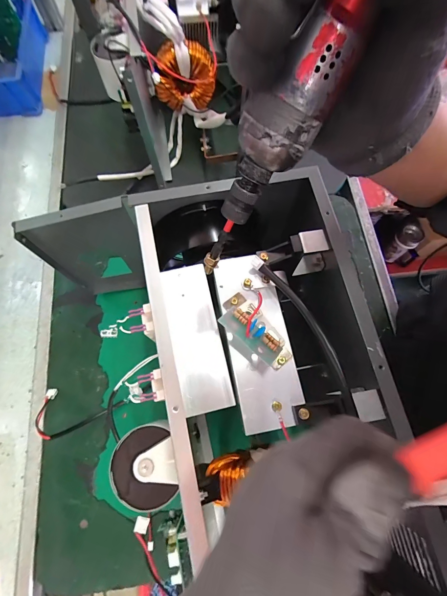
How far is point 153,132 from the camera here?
58.2 centimetres

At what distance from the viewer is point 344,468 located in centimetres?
13.5

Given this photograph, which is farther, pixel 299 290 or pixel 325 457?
pixel 299 290

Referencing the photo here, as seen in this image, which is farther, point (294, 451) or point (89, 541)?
point (89, 541)

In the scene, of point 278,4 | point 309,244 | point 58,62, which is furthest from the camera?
point 58,62

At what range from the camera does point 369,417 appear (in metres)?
0.257

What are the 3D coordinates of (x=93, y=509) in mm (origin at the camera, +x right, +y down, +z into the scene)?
(-193, 312, 425)

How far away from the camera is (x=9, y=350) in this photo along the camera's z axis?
50.4cm

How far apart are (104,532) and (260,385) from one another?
34.2 centimetres

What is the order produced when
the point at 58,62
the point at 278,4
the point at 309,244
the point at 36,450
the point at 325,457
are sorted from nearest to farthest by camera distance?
the point at 278,4
the point at 325,457
the point at 309,244
the point at 36,450
the point at 58,62

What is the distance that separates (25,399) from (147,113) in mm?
568

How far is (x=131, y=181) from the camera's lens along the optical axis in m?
0.595

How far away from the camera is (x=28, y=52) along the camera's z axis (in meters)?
0.676

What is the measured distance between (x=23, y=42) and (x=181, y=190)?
71.7 cm

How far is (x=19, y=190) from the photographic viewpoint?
0.610 m

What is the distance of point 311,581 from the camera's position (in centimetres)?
10.7

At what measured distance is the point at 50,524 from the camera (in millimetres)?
418

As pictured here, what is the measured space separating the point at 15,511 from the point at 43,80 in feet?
2.949

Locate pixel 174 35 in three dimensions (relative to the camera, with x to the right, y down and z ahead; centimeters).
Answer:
(-7.5, -40.5, 44.5)

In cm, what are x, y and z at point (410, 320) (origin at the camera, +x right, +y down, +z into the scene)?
(29.5, 3.6, 45.5)

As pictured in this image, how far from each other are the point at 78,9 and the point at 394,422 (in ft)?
3.149

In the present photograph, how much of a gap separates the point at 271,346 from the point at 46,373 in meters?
0.411

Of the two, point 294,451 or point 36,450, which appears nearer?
point 294,451
